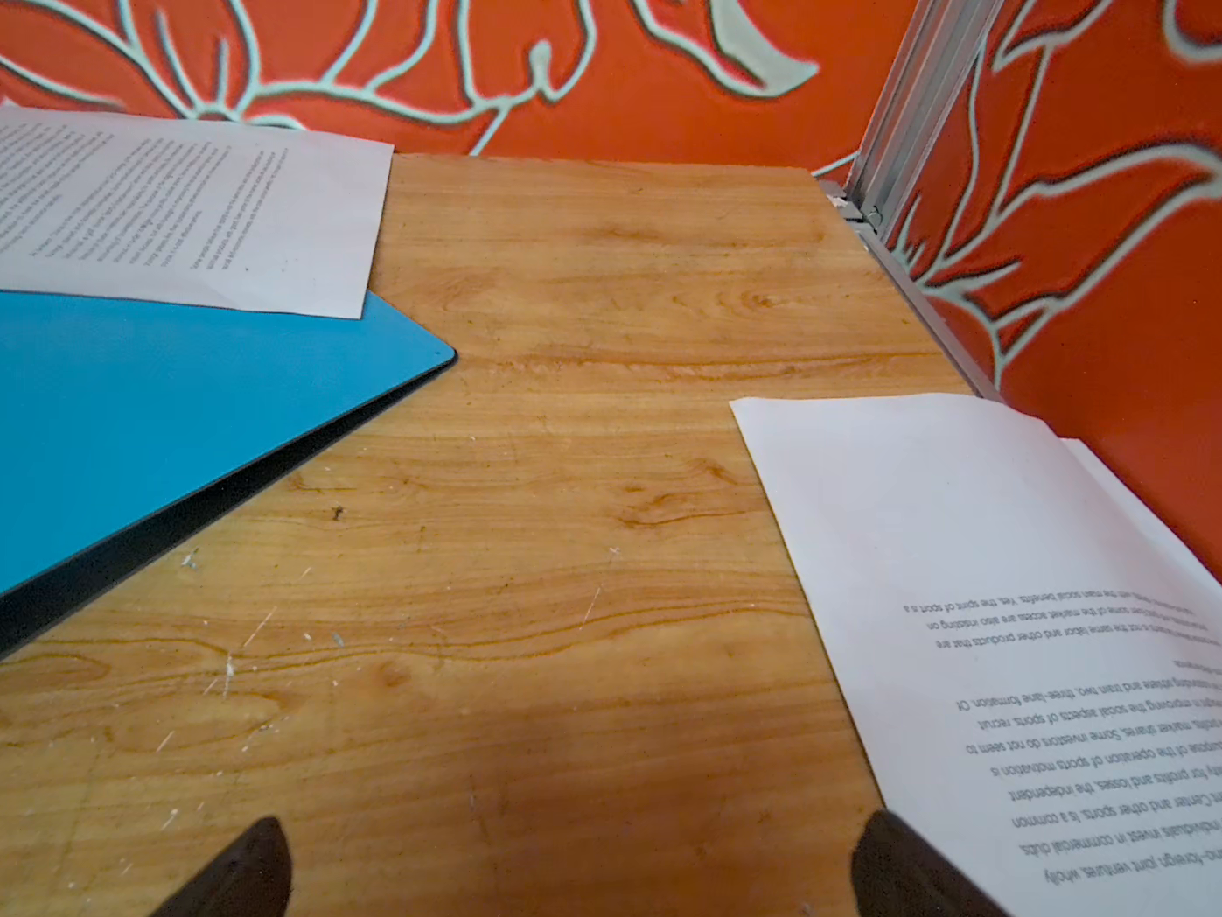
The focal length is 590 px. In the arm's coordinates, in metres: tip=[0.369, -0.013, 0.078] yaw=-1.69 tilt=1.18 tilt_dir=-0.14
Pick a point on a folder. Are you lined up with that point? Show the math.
Folder: pixel (61, 428)
Spot straight below the gripper: (553, 914)
Error right in the picture ≈ -0.170 m
Error up in the picture ≈ 0.128 m
Picture right, in the arm's axes = (cos(yaw), sin(yaw)) = (cos(-1.69), sin(-1.69)) = (-0.119, -0.993)
Picture up, in the arm's axes = (-sin(yaw), cos(yaw)) = (0.993, -0.119)
Move = error right × picture right + error up × picture up = -0.170 × (-0.119, -0.993) + 0.128 × (0.993, -0.119) = (0.147, 0.154) m
New position = tip + move = (0.369, -0.013) + (0.147, 0.154) = (0.516, 0.141) m
Length of the move = √(0.147² + 0.154²) = 0.213 m
Lined up (within 0.02 m)? 0.213 ≥ 0.02, so no
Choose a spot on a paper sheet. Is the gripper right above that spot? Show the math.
Paper sheet: pixel (206, 213)
Spot straight below the gripper: (553, 914)
Error right in the picture ≈ -0.186 m
Error up in the picture ≈ 0.286 m
Picture right, in the arm's axes = (cos(yaw), sin(yaw)) = (cos(-1.69), sin(-1.69)) = (-0.119, -0.993)
Picture up, in the arm's axes = (-sin(yaw), cos(yaw)) = (0.993, -0.119)
Move = error right × picture right + error up × picture up = -0.186 × (-0.119, -0.993) + 0.286 × (0.993, -0.119) = (0.306, 0.151) m
New position = tip + move = (0.369, -0.013) + (0.306, 0.151) = (0.675, 0.138) m
Length of the move = √(0.306² + 0.151²) = 0.341 m
Lined up (within 0.02 m)? 0.341 ≥ 0.02, so no
